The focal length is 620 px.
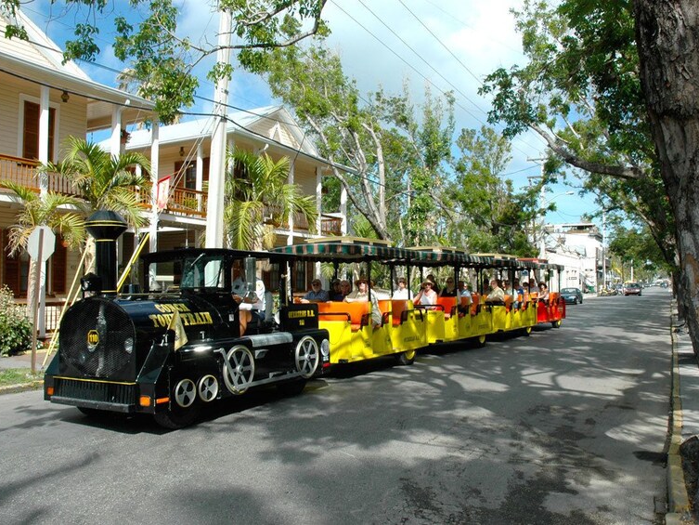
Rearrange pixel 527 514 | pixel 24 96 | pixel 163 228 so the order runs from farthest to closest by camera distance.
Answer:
1. pixel 163 228
2. pixel 24 96
3. pixel 527 514

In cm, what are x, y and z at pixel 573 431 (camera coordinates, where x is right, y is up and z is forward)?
(271, -204, 745)

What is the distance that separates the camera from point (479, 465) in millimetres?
5999

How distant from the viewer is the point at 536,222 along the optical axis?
4049cm

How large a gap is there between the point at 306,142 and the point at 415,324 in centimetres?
1542

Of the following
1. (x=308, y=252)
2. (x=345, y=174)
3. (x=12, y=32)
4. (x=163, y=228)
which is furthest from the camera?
(x=345, y=174)

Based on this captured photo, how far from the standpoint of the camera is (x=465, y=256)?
53.5 feet

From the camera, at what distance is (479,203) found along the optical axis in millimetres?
33776

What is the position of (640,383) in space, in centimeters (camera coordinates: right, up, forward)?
(519, -215, 1096)

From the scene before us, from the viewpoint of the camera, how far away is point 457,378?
11186mm

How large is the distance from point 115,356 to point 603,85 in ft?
41.5

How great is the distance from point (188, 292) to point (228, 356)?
1.01 m

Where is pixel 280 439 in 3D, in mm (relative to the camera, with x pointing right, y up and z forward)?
(-764, -1973, 6848)

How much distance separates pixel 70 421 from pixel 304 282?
1861 cm

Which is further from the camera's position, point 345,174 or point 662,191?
point 345,174

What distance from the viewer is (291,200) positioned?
18673 millimetres

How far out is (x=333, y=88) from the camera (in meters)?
28.1

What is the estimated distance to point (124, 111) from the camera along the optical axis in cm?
1957

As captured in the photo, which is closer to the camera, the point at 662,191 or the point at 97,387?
the point at 97,387

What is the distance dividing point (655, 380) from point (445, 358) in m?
4.60

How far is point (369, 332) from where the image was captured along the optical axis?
1189 cm

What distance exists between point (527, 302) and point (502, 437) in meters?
13.7

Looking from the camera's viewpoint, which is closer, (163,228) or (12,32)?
(12,32)
